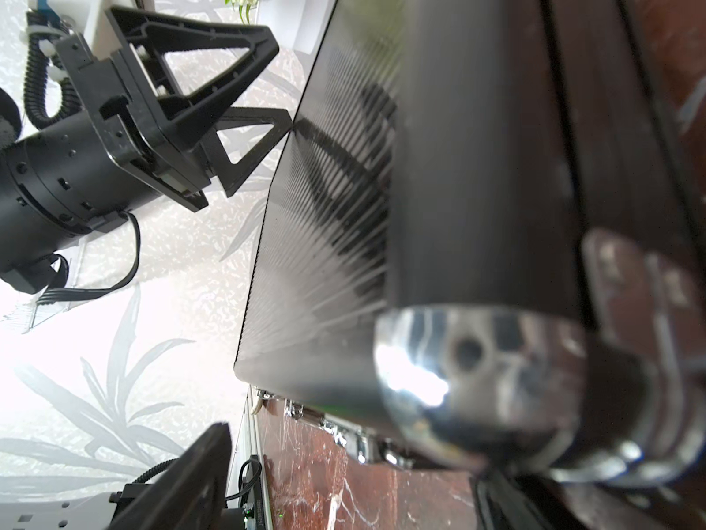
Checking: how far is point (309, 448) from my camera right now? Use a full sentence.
Looking through the camera, point (309, 448) is about 25.5 cm away.
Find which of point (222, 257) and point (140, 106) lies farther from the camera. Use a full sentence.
Seen from the camera, of point (222, 257) and point (140, 106) the further one is point (222, 257).
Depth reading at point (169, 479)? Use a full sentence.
From the viewpoint of this photo, point (169, 479) is 6.7 cm away.
